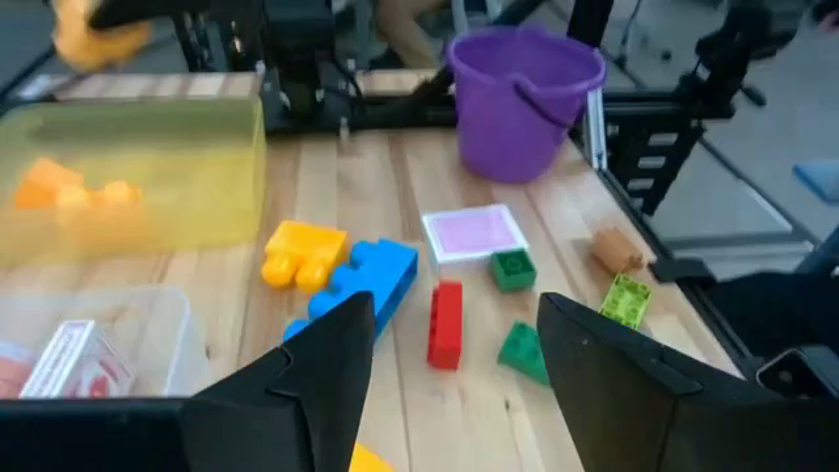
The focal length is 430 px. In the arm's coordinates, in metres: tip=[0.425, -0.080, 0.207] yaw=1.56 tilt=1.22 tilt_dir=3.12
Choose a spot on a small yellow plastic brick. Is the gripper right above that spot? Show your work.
Small yellow plastic brick: at (307, 247)
Where the gripper would land: below the picture
Offset right in the picture ≈ -0.108 m
Offset up in the picture ≈ 0.213 m
Picture right, in the arm's axes = (cos(yaw), sin(yaw)) = (cos(1.56), sin(1.56)) = (0.011, 1.000)
Picture up, in the arm's axes = (-sin(yaw), cos(yaw)) = (-1.000, 0.011)
Move = offset right * picture right + offset up * picture up = -0.108 * (0.011, 1.000) + 0.213 * (-1.000, 0.011) = (-0.214, -0.106) m
Goal = tip + move = (0.425, -0.080) + (-0.214, -0.106) = (0.211, -0.186) m
Distance to move = sqrt((-0.214)^2 + (-0.106)^2) = 0.239 m
Lined up (within 0.02 m)? 0.239 >= 0.02, so no
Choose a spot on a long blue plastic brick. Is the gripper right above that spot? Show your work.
Long blue plastic brick: at (380, 270)
Where the gripper would land: below the picture
Offset right in the picture ≈ -0.041 m
Offset up in the picture ≈ 0.187 m
Picture right, in the arm's axes = (cos(yaw), sin(yaw)) = (cos(1.56), sin(1.56)) = (0.011, 1.000)
Picture up, in the arm's axes = (-sin(yaw), cos(yaw)) = (-1.000, 0.011)
Move = offset right * picture right + offset up * picture up = -0.041 * (0.011, 1.000) + 0.187 * (-1.000, 0.011) = (-0.187, -0.039) m
Goal = tip + move = (0.425, -0.080) + (-0.187, -0.039) = (0.238, -0.119) m
Distance to move = sqrt((-0.187)^2 + (-0.039)^2) = 0.191 m
Lined up (within 0.02 m)? 0.191 >= 0.02, so no
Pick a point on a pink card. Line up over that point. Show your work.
Pink card: at (469, 234)
Where the gripper would land: below the picture
Offset right in the picture ≈ 0.041 m
Offset up in the picture ≈ 0.249 m
Picture right, in the arm's axes = (cos(yaw), sin(yaw)) = (cos(1.56), sin(1.56)) = (0.011, 1.000)
Picture up, in the arm's axes = (-sin(yaw), cos(yaw)) = (-1.000, 0.011)
Move = offset right * picture right + offset up * picture up = 0.041 * (0.011, 1.000) + 0.249 * (-1.000, 0.011) = (-0.249, 0.044) m
Goal = tip + move = (0.425, -0.080) + (-0.249, 0.044) = (0.176, -0.036) m
Distance to move = sqrt((-0.249)^2 + 0.044^2) = 0.253 m
Lined up already (within 0.02 m)? 0.253 >= 0.02, so no
